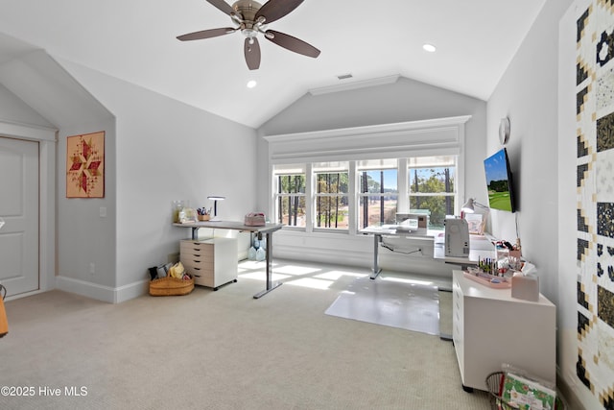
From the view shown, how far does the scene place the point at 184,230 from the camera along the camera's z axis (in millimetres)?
4258

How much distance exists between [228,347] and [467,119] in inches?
171

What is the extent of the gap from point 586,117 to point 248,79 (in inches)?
154

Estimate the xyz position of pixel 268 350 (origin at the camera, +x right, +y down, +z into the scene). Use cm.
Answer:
(-32, 119, 231)

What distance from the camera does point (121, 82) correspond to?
3.38 m

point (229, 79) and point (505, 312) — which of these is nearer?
point (505, 312)

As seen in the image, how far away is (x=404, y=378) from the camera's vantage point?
6.45 ft

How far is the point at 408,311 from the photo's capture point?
3113 mm

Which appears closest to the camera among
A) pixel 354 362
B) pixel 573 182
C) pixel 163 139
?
pixel 573 182

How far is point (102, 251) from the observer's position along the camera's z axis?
346cm

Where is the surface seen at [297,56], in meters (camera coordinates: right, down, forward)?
(-0.13, -2.08, 3.97)

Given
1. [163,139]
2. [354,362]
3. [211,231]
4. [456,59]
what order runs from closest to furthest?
[354,362] < [456,59] < [163,139] < [211,231]

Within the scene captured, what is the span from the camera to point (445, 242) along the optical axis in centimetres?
252

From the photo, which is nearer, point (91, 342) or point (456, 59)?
point (91, 342)

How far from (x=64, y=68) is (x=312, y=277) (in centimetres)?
389

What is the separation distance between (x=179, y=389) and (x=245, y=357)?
1.65ft

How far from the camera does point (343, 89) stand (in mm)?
5059

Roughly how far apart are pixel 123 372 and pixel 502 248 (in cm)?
320

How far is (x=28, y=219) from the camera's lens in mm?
3623

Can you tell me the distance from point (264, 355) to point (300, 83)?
422cm

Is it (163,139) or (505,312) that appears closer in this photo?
(505,312)

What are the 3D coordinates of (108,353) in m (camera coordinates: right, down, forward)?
(-1.58, 1.19, 2.26)

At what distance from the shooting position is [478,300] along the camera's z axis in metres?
1.77
